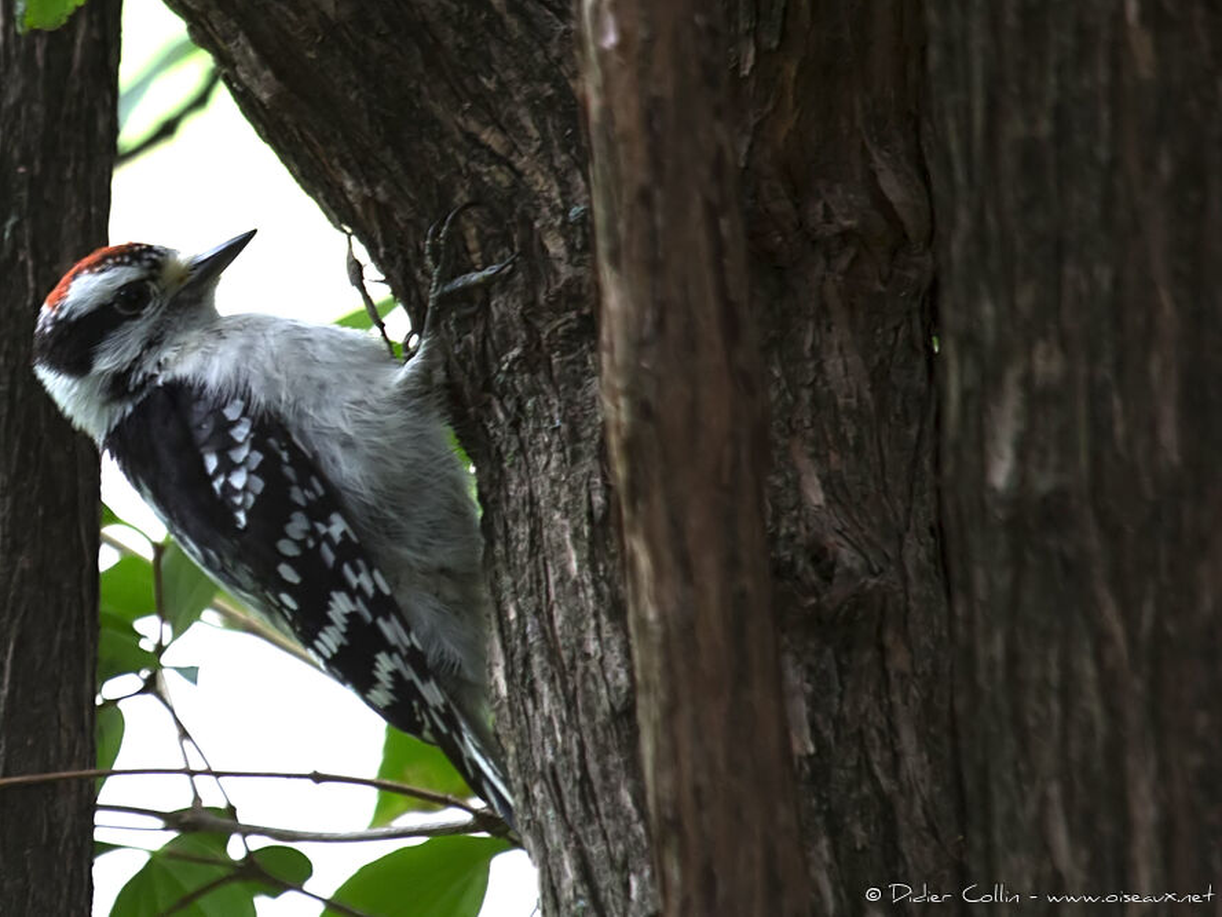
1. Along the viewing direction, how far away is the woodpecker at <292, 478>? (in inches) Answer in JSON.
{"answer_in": 18.6}
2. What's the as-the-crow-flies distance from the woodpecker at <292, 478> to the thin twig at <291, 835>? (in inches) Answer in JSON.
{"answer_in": 3.2}
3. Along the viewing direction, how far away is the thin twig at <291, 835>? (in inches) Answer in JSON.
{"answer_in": 16.9}
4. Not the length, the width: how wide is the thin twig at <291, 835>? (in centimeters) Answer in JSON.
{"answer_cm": 0.2}
